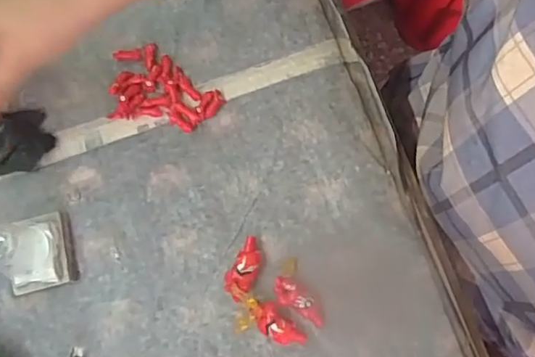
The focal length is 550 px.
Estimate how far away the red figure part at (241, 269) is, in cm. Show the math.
Opposite edges: (258, 240), (228, 293)
True size ~ 4.2 cm
Apparent size = sqrt((258 - 228)**2 + (293 - 240)**2) = 61 px
Depth = focal length * true size / apparent size = 550 * 4.2 / 61 = 37.9 cm
